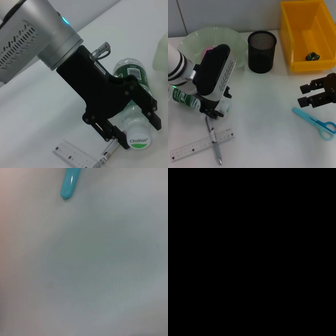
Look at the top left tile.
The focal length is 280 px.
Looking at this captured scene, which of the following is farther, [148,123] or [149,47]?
[149,47]

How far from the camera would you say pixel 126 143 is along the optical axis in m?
0.393

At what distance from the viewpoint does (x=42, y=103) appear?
641 millimetres

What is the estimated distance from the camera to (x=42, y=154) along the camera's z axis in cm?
50.4

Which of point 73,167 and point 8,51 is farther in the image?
point 73,167

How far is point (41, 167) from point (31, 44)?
0.253 metres

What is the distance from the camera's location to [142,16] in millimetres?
730

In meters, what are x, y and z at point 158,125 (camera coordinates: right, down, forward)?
(0.103, 0.057, 0.388)

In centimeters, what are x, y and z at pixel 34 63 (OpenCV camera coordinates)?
(-15.1, -6.4, 85.7)

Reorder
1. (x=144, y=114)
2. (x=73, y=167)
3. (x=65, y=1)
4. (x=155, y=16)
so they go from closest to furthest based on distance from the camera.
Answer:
(x=144, y=114) < (x=73, y=167) < (x=155, y=16) < (x=65, y=1)

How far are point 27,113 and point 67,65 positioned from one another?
34.1 centimetres

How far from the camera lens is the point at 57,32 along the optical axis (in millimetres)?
306

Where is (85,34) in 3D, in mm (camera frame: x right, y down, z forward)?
(5, -146, 823)

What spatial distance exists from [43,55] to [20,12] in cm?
5.4

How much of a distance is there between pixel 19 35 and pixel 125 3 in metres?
0.612

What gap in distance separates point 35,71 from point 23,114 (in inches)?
7.19

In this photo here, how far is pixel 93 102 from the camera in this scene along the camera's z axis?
1.152 feet

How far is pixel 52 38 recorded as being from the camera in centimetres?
30.6

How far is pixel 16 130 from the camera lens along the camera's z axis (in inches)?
24.07

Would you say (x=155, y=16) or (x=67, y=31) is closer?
(x=67, y=31)

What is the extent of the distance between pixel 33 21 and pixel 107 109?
14.0 centimetres

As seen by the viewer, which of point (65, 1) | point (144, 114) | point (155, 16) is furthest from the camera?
point (65, 1)

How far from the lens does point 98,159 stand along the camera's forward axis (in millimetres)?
420
